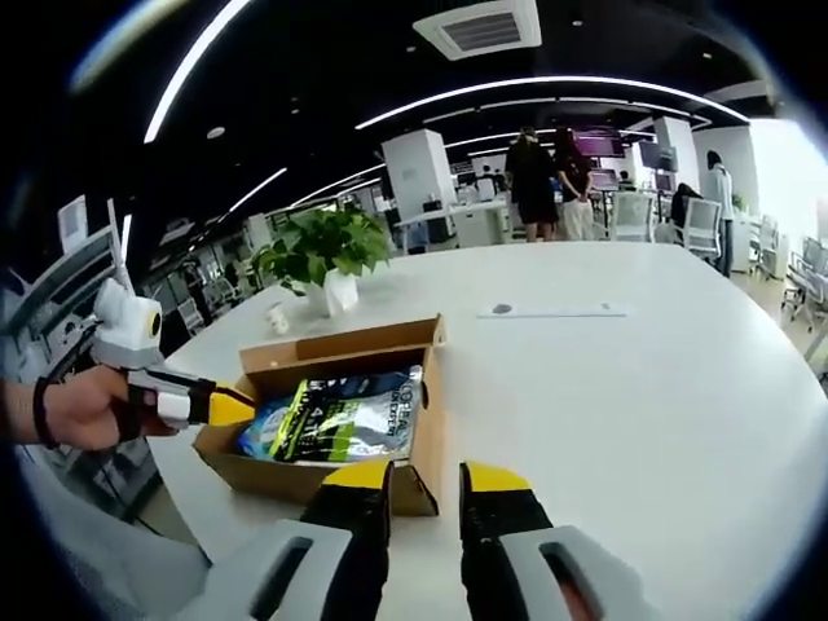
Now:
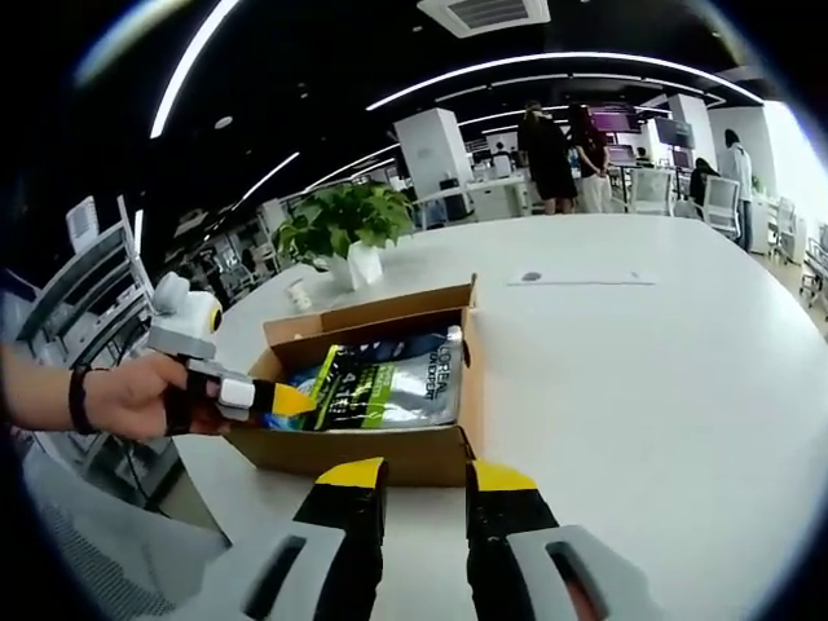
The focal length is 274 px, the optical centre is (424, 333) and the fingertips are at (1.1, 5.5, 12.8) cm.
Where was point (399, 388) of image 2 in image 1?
[363, 424]
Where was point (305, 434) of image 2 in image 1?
[276, 463]
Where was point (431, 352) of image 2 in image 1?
[393, 391]
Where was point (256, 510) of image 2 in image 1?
[234, 528]
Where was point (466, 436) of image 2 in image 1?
[419, 475]
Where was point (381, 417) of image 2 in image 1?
[345, 451]
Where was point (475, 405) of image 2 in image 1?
[432, 443]
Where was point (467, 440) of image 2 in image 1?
[420, 478]
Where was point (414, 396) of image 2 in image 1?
[376, 432]
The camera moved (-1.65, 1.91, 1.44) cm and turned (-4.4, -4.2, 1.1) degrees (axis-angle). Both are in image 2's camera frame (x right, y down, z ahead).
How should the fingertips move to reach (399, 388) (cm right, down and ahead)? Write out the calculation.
Same point in image 1: (363, 424)
Lens distortion: too large to triangulate
Estimated depth ≈ 23.4 cm
Right of the camera = (x − centre x) × depth / focal length = (399 − 424) × 23.4 / 274 = -2.1 cm
Down from the camera = (y − centre y) × depth / focal length = (388 − 333) × 23.4 / 274 = 4.7 cm
From the fingertips = (right, down, depth) − fingertips = (-2.1, 4.7, 23.4) − (1.1, 5.5, 12.8) = (-3.2, -0.8, 10.6) cm
Between the fingers? no
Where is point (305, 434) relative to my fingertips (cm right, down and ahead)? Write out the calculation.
Same point in image 1: (276, 463)
Lens distortion: too large to triangulate
Estimated depth ≈ 19.8 cm
Right of the camera ≈ -9.7 cm
Down from the camera ≈ 8.3 cm
From the fingertips = (right, down, depth) − fingertips = (-9.7, 8.3, 19.8) − (1.1, 5.5, 12.8) = (-10.8, 2.8, 7.0) cm
Between the fingers? no
